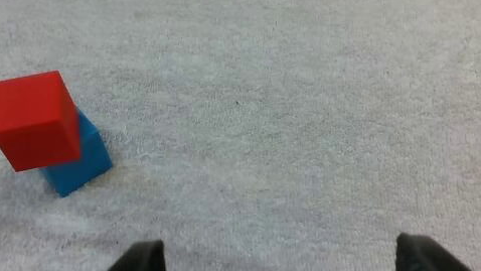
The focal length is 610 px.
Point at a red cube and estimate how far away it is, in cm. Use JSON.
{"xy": [33, 113], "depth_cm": 32.6}
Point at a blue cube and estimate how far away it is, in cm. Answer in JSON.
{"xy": [66, 176], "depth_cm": 37.1}
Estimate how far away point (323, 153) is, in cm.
39.4
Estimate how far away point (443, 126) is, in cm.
40.4
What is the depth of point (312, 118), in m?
0.41
